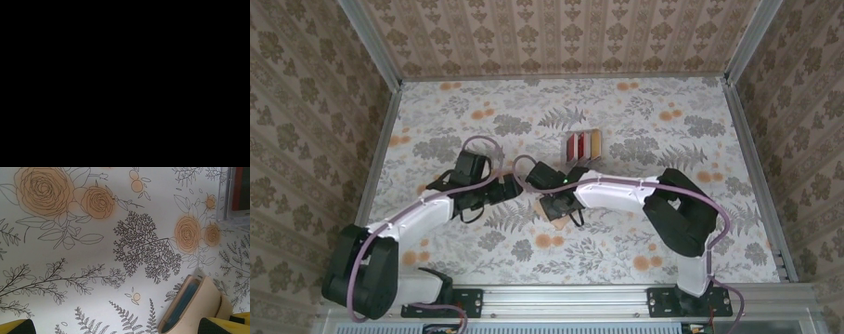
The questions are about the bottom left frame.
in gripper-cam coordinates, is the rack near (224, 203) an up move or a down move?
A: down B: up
B
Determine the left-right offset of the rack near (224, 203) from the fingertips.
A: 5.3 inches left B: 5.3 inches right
B
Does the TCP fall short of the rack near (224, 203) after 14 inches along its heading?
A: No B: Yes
A
